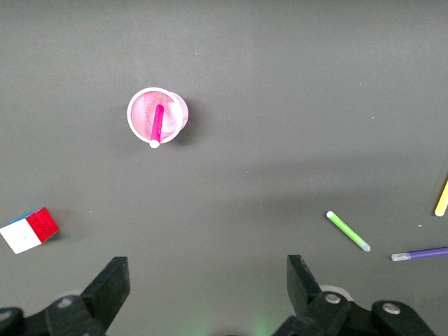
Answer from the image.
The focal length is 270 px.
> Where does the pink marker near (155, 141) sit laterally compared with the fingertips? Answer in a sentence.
The lateral offset of the pink marker near (155, 141) from the gripper fingertips is 0.103 m left.
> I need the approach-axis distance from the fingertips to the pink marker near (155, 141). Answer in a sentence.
For the fingertips to be even with the pink marker near (155, 141), the arm must advance 0.273 m.
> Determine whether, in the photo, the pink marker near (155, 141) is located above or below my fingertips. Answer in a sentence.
The pink marker near (155, 141) appears above the fingertips in the photo.
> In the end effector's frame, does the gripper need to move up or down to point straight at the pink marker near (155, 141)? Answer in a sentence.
In the tool frame, pointing straight at the pink marker near (155, 141) requires the gripper to move up.
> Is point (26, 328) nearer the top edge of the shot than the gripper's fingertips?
No.
